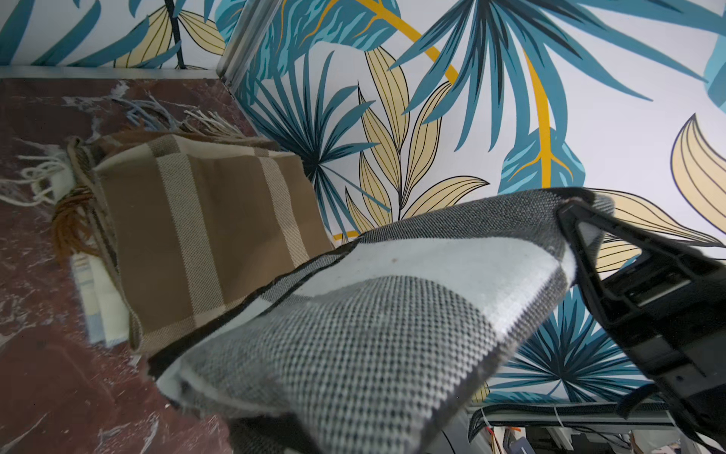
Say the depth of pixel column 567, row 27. 13.1 in
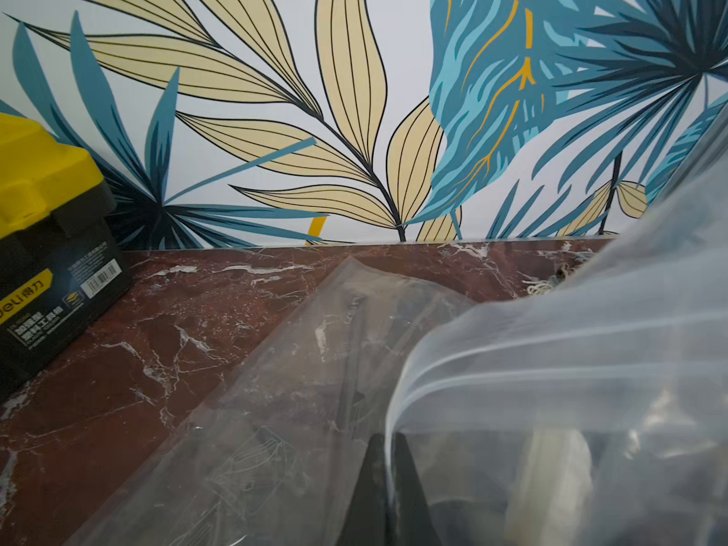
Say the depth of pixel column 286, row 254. 18.2 in
